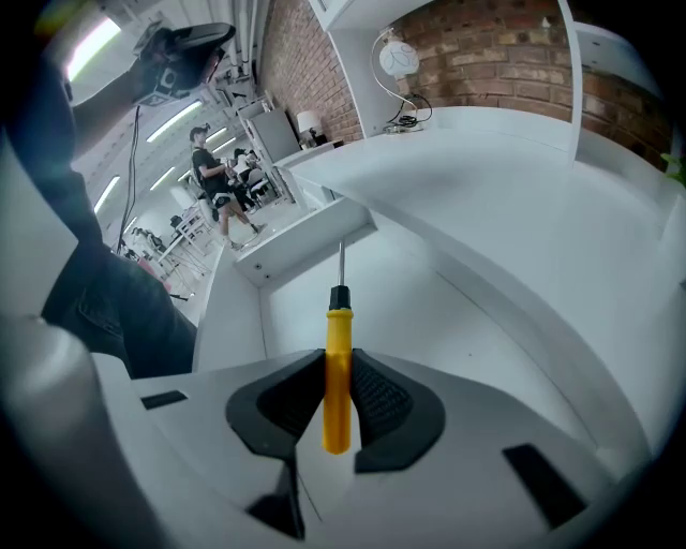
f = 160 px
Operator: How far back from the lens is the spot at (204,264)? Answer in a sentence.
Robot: The depth at the spot at (204,264) is 254.5 centimeters.
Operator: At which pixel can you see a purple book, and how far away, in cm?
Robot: I can't see the purple book here.
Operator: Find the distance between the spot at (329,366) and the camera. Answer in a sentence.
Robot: The range from the camera to the spot at (329,366) is 10.2 centimeters.
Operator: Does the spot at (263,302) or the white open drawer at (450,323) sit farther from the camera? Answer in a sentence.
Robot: Of the spot at (263,302) and the white open drawer at (450,323), the one with the larger depth is the spot at (263,302).
